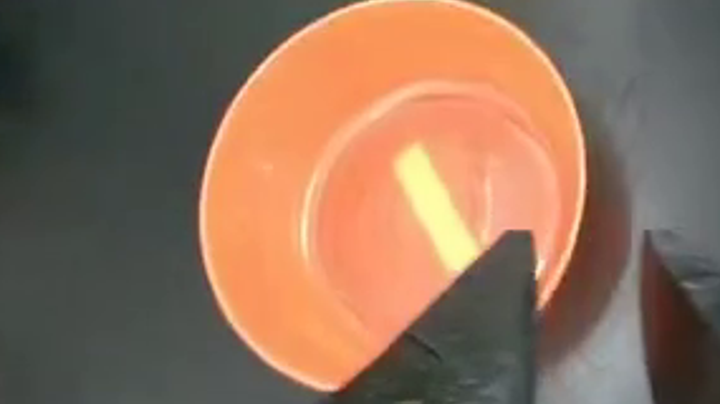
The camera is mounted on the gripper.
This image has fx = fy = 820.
- Work out how far point column 534, row 29 is from the camera's viewpoint. (Unit: cm) Tell me briefly.
- Relative to the camera, point column 534, row 29 sits at a depth of 27.8 centimeters.
- More than 20 centimeters between the camera and point column 145, row 29? True or false?
- true
- Length of the straight line joining point column 539, row 172 and point column 521, row 92 in cm? Tell me briefly.
- The straight-line distance between point column 539, row 172 and point column 521, row 92 is 2.8 centimeters.
- Can you tell if point column 539, row 172 is closer to the camera than point column 521, row 263? True or false?
- false
- How long would a straight line from point column 145, row 29 to point column 327, row 248 be in cm? Tell me briefly.
- The real-world distance between point column 145, row 29 and point column 327, row 248 is approximately 13.5 centimeters.
- Please estimate how far point column 521, row 263 lies from point column 534, row 29. (Unit: cm) Tell me briefly.
- As the crow flies, point column 521, row 263 to point column 534, row 29 is 20.4 centimeters.
